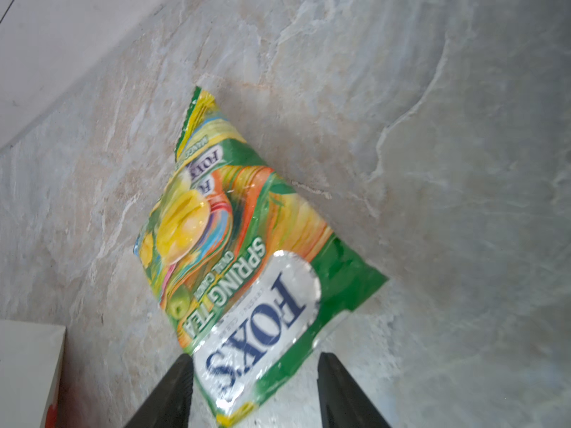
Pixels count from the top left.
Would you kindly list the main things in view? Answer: Colourful packet, marbled surface, dark gripper tips, white object at left edge
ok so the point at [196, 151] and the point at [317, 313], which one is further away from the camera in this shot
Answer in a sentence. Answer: Of the point at [196, 151] and the point at [317, 313], the more distant from the viewpoint is the point at [196, 151].
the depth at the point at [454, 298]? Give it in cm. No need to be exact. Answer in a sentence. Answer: The distance from the camera to the point at [454, 298] is 12cm.
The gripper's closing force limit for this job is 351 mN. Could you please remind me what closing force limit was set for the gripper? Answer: 351 mN
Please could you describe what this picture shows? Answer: A shiny green and yellow packet lies on a grey marbled surface, with two dark gripper tips at the bottom of the view.
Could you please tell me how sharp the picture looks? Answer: Slightly soft and hazy
